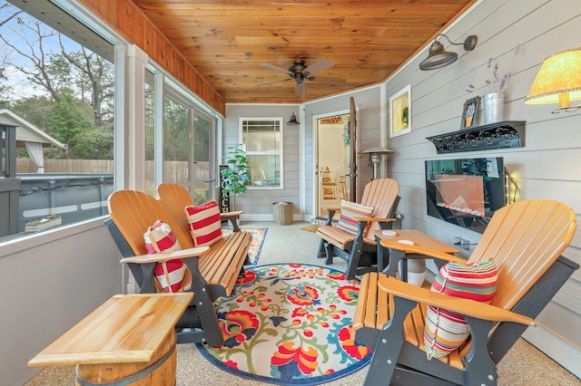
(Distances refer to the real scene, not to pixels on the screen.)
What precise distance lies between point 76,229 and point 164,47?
91.7 inches

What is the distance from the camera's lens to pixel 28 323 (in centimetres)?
147

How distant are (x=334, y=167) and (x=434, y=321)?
303 inches

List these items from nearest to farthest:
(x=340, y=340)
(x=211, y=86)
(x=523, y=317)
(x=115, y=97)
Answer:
1. (x=523, y=317)
2. (x=340, y=340)
3. (x=115, y=97)
4. (x=211, y=86)

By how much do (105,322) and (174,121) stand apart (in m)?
3.04

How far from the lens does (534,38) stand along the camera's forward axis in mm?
1778

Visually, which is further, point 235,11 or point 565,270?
point 235,11

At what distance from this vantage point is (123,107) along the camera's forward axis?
91.7 inches

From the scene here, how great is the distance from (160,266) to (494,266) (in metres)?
1.81

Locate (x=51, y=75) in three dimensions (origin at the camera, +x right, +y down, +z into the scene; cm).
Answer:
(-160, -79, 174)

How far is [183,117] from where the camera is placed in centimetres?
400

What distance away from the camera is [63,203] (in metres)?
1.86

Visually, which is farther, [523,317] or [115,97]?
[115,97]

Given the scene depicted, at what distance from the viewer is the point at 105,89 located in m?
2.24

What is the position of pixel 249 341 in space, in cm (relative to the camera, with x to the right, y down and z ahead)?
(-28, 102, 178)

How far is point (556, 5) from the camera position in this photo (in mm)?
1633

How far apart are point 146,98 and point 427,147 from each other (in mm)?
3273

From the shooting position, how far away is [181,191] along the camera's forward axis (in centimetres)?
268

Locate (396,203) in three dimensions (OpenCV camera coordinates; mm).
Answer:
(1206, 119, 2961)

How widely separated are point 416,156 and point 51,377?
392 cm

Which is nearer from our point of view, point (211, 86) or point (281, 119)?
point (211, 86)

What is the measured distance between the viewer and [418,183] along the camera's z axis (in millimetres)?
3395

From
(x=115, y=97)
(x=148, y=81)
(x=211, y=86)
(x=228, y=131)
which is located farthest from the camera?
(x=228, y=131)
